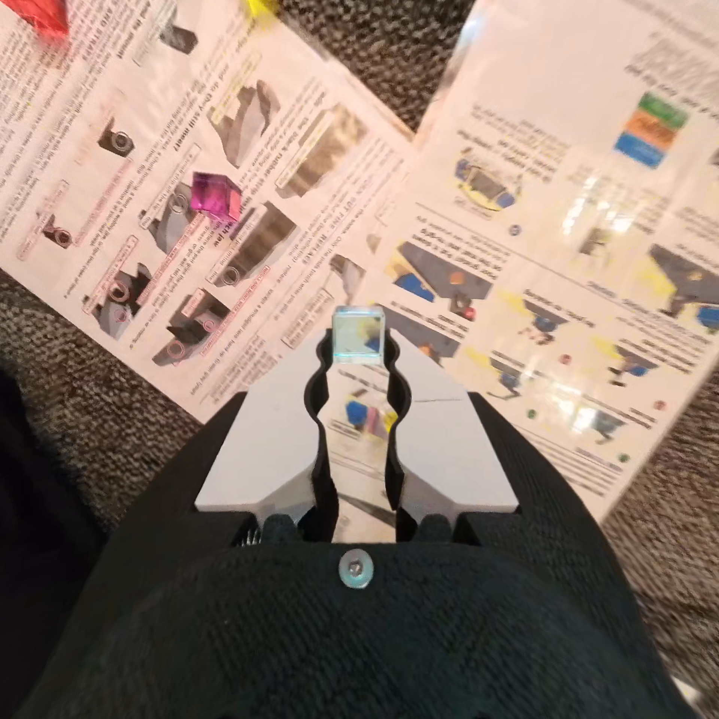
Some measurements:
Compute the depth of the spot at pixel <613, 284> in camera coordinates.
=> The spot at pixel <613, 284> sits about 233 mm away.
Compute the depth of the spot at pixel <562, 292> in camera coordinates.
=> The spot at pixel <562, 292> sits about 236 mm away.
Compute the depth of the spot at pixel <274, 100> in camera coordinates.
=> The spot at pixel <274, 100> sits about 220 mm away.
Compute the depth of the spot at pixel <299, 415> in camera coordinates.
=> The spot at pixel <299, 415> sits about 86 mm away.
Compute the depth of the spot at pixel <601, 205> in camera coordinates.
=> The spot at pixel <601, 205> sits about 224 mm away.
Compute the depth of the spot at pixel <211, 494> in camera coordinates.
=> The spot at pixel <211, 494> sits about 66 mm away.
